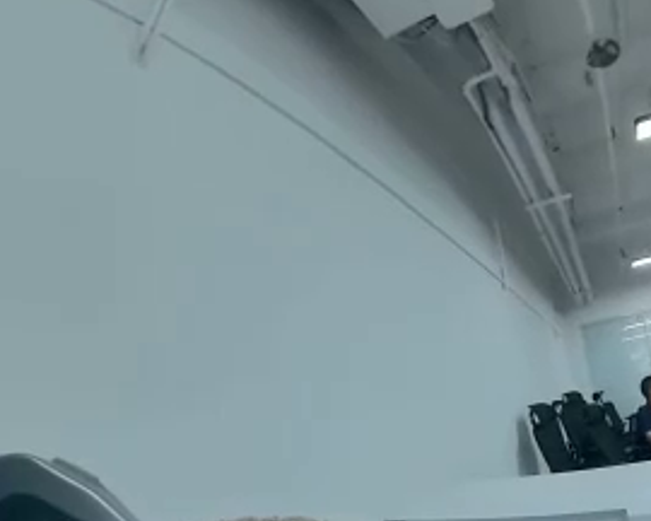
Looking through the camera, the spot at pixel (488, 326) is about 2.08 m away.
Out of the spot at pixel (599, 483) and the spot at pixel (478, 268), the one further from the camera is the spot at pixel (478, 268).
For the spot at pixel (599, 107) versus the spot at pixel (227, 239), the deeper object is the spot at pixel (599, 107).
